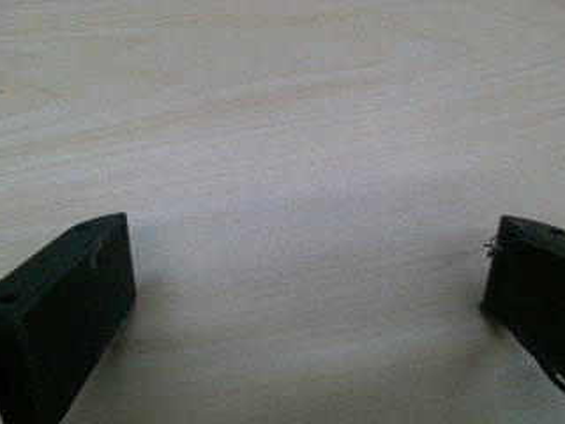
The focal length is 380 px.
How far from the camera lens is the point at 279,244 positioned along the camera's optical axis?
4.28 inches

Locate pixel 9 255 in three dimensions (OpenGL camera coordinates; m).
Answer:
(-0.077, -0.012, -0.107)

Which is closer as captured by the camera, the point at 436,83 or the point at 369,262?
the point at 369,262

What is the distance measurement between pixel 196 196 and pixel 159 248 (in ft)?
0.061

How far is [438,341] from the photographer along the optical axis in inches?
3.90

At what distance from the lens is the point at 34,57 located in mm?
139

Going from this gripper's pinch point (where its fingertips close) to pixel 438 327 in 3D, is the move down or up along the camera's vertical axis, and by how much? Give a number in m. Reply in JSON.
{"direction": "down", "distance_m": 0.023}

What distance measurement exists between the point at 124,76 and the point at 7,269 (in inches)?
2.91

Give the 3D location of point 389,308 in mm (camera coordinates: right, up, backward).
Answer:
(28, -26, -102)

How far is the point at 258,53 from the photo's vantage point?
0.462 ft

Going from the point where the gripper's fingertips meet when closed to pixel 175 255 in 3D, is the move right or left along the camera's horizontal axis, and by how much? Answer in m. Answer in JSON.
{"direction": "left", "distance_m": 0.038}

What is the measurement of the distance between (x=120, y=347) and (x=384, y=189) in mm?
85

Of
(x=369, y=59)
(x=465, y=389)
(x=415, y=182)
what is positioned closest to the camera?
(x=465, y=389)

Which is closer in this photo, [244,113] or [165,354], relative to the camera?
[165,354]

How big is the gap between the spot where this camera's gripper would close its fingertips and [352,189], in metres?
0.020

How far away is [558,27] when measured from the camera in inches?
5.84

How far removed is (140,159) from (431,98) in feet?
0.326

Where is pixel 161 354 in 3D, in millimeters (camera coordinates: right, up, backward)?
(-31, -36, -97)

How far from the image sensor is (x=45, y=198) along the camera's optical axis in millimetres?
114

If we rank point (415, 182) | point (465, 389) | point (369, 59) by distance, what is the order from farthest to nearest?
point (369, 59) > point (415, 182) > point (465, 389)

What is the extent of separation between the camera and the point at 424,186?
0.117 meters

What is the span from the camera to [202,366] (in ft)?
0.313

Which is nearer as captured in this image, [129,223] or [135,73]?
[129,223]

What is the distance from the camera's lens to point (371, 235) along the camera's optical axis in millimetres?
110

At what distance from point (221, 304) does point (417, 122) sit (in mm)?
85

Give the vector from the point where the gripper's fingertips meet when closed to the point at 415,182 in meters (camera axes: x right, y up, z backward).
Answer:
(0.033, 0.016, -0.004)

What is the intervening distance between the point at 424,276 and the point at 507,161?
0.161 feet
